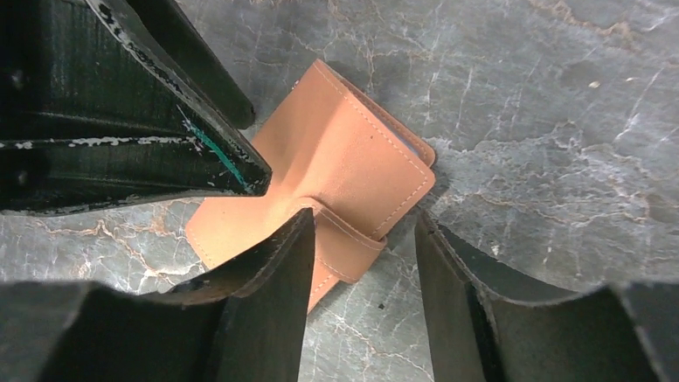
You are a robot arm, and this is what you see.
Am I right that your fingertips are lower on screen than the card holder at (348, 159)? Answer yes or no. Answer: Yes.
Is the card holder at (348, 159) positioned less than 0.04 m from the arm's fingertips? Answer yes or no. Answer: Yes.
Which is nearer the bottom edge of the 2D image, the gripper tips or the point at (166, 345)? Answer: The point at (166, 345).
